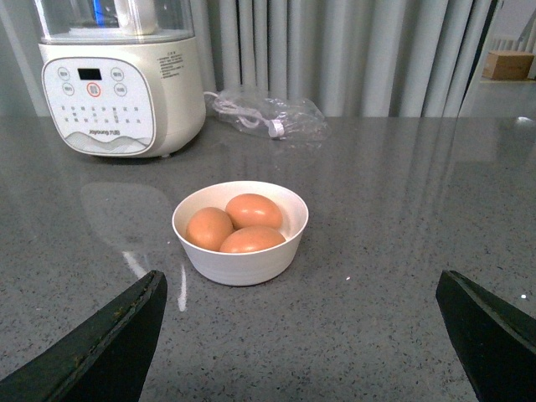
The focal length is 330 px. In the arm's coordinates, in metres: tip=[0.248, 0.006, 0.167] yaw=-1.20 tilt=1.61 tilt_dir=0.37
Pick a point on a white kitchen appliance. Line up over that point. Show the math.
White kitchen appliance: pixel (121, 75)
Spot straight below the gripper: below the image
Offset right in the image ≈ -0.193 m
Offset up in the image ≈ 0.369 m
Image right, in the arm's axes = (cos(yaw), sin(yaw)) = (cos(-1.20), sin(-1.20)) = (0.362, -0.932)
Image up, in the arm's axes = (-sin(yaw), cos(yaw)) = (0.932, 0.362)
Move = offset right · image right + offset up · image up = -0.193 · (0.362, -0.932) + 0.369 · (0.932, 0.362) = (0.274, 0.313) m
New position = tip + move = (0.248, 0.006) + (0.274, 0.313) = (0.522, 0.319) m
Length of the move = √(0.274² + 0.313²) = 0.416 m
Lined up before moving (within 0.02 m)? 0.416 ≥ 0.02, so no
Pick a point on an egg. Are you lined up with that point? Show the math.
Egg: pixel (248, 209)
Spot straight below the gripper: below the image
Offset right in the image ≈ -0.029 m
Offset up in the image ≈ 0.196 m
Image right, in the arm's axes = (cos(yaw), sin(yaw)) = (cos(-1.20), sin(-1.20)) = (0.362, -0.932)
Image up, in the arm's axes = (-sin(yaw), cos(yaw)) = (0.932, 0.362)
Move = offset right · image right + offset up · image up = -0.029 · (0.362, -0.932) + 0.196 · (0.932, 0.362) = (0.172, 0.098) m
New position = tip + move = (0.248, 0.006) + (0.172, 0.098) = (0.420, 0.104) m
Length of the move = √(0.172² + 0.098²) = 0.198 m
Lined up (within 0.02 m)? 0.198 ≥ 0.02, so no
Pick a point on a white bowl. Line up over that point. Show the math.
White bowl: pixel (248, 268)
Spot straight below the gripper: below the image
Offset right in the image ≈ -0.026 m
Offset up in the image ≈ 0.126 m
Image right, in the arm's axes = (cos(yaw), sin(yaw)) = (cos(-1.20), sin(-1.20)) = (0.362, -0.932)
Image up, in the arm's axes = (-sin(yaw), cos(yaw)) = (0.932, 0.362)
Move = offset right · image right + offset up · image up = -0.026 · (0.362, -0.932) + 0.126 · (0.932, 0.362) = (0.108, 0.070) m
New position = tip + move = (0.248, 0.006) + (0.108, 0.070) = (0.356, 0.076) m
Length of the move = √(0.108² + 0.070²) = 0.129 m
Lined up before moving (within 0.02 m)? 0.129 ≥ 0.02, so no
